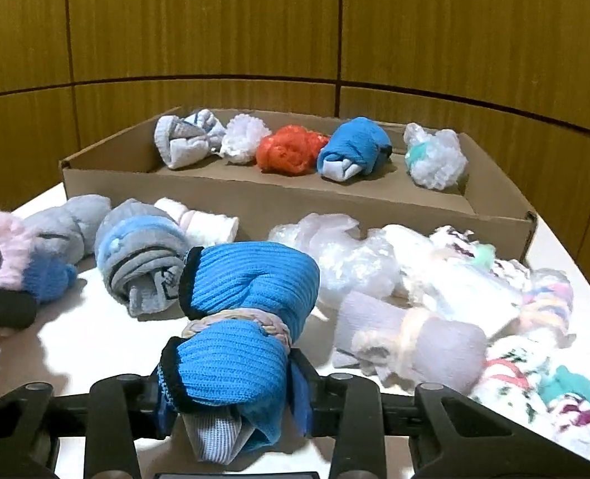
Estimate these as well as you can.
Q1. How much more distant from the viewpoint is point (30,115) than point (352,50)? (Unit: cm)
A1. Point (30,115) is 8.7 cm farther back.

Q2. Let me know the depth of point (118,98). (Unit: cm)
A2. I'd estimate 44.1 cm.

Q3. Could you estimate how far point (227,370) is from the camera? (Unit: cm)
A3. It's 10.6 cm away.

Q4. Give me the depth of point (497,239). (Unit: cm)
A4. The depth is 21.9 cm.

Q5. From point (118,98), how far is point (497,239)? (Unit: cm)
A5. Looks like 42.2 cm.

